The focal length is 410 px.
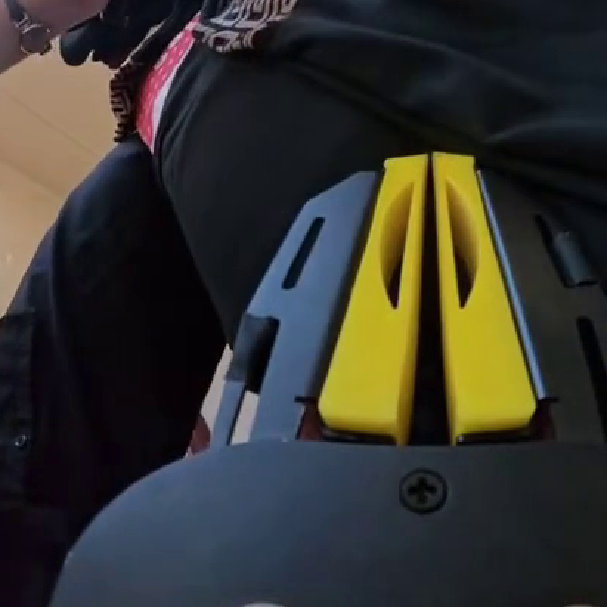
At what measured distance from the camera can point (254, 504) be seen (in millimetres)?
56

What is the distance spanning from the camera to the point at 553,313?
68 mm

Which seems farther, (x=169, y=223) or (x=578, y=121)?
(x=169, y=223)

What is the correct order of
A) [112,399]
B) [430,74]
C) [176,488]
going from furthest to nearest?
[112,399] → [430,74] → [176,488]

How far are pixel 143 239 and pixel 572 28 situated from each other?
1.206 ft

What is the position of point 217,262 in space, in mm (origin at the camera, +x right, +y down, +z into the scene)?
(-43, -19, 209)

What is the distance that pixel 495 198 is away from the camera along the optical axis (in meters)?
0.090

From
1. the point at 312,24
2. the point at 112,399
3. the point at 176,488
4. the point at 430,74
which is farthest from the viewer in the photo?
the point at 112,399

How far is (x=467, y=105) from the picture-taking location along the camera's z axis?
0.387 ft

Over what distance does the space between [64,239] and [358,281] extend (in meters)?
0.390

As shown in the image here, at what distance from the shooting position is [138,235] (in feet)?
1.234

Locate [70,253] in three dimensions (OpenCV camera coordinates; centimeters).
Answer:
(-22.3, -3.3, 37.5)

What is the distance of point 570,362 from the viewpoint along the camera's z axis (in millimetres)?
62

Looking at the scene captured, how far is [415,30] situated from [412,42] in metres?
0.016

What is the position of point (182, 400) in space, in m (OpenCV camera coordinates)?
(-0.112, 0.091, 0.386)

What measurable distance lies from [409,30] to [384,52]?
18 mm

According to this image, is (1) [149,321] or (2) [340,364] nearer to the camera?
(2) [340,364]

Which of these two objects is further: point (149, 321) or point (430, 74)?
point (149, 321)

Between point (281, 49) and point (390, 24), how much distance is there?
0.068 metres

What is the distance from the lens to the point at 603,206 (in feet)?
0.280

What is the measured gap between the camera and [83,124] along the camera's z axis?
134.2 cm

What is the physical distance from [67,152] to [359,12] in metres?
1.569

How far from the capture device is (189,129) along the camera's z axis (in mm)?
264
